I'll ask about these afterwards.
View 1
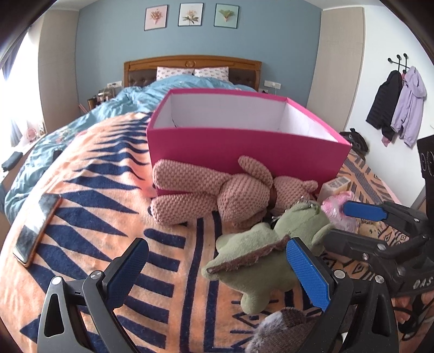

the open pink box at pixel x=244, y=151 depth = 17.7 centimeters
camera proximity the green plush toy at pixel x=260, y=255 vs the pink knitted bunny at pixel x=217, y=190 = The green plush toy
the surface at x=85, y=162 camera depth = 26.7 centimeters
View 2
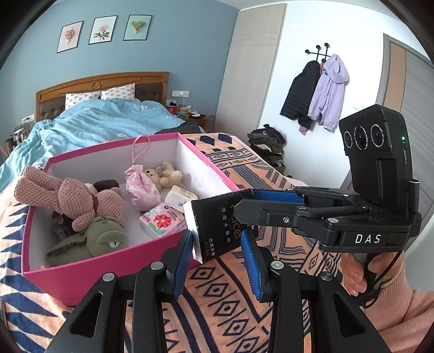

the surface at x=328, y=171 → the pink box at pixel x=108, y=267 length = 164.0 centimeters
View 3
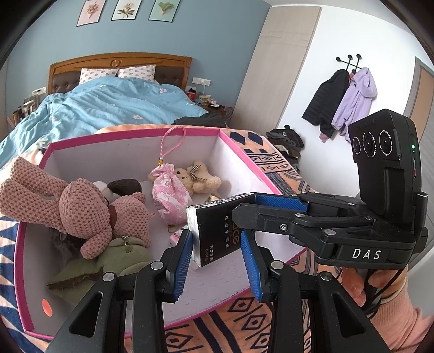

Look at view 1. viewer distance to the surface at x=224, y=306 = 12.6 centimeters
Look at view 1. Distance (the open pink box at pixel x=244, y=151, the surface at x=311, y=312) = 18.8 centimeters
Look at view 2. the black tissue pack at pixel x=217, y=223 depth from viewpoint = 12.4 centimeters
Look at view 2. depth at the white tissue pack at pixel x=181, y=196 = 25.4 centimeters
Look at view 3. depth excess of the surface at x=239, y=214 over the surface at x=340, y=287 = 6.8 centimeters
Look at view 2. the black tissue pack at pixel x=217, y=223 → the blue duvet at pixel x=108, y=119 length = 133.9 centimeters
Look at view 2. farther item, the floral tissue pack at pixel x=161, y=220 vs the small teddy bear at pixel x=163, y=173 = The small teddy bear
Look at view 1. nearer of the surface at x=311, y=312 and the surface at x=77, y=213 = The surface at x=311, y=312
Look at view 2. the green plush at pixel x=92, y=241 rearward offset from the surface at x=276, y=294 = 9.9 centimeters
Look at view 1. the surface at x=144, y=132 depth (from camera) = 37.1 centimeters
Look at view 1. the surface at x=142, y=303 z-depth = 11.7 centimeters
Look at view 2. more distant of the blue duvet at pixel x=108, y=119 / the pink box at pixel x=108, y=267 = The blue duvet
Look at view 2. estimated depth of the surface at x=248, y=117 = 195.0 centimeters
